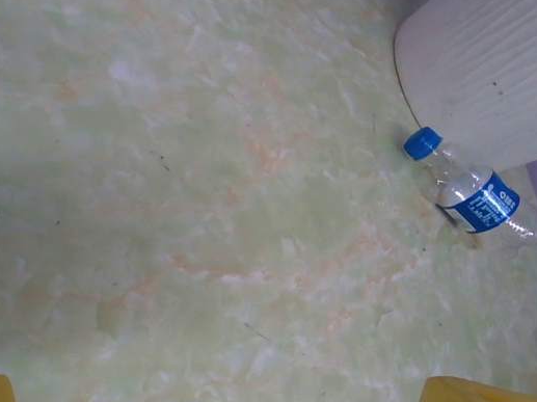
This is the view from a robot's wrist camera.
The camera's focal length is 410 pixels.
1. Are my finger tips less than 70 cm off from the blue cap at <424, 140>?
Yes
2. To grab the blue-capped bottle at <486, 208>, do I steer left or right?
right
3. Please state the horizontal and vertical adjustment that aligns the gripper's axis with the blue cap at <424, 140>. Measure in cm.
right: 19.8, down: 3.1
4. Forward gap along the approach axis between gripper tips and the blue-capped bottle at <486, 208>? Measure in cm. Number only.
29.0
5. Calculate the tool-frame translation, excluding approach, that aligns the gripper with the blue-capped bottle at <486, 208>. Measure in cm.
right: 25.7, down: 8.6
